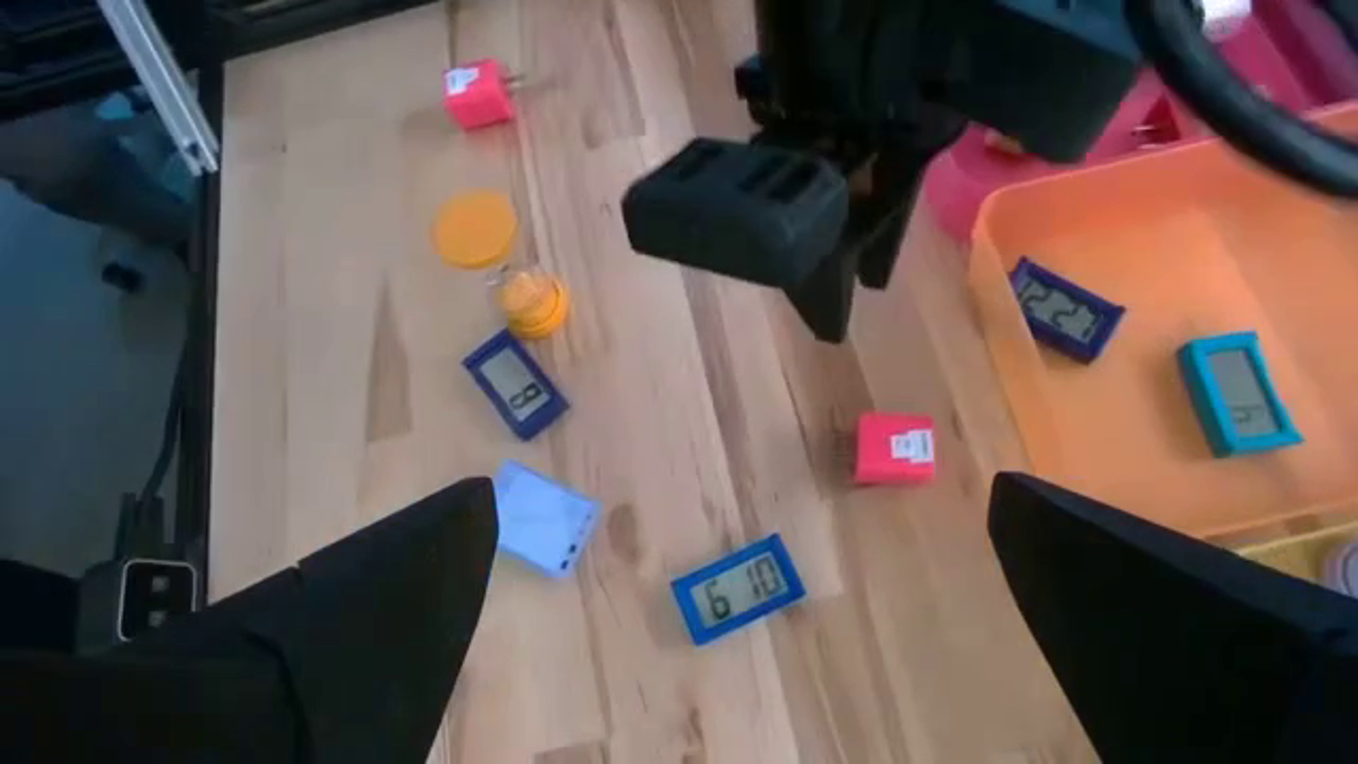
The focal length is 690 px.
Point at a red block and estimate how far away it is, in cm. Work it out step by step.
Pixel: (894, 436)
Edge pixels: (858, 448), (932, 448)
Size in pixels = 932 − 858 = 74 px
Physical size ≈ 3.7 cm
Distance = focal length × physical size ÷ size in pixels = 690 × 3.7 ÷ 74 = 34.5 cm
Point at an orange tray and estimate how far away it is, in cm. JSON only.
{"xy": [1199, 242], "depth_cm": 39.6}
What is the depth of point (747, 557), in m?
0.359
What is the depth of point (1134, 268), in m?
0.396
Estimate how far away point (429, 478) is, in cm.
40.7
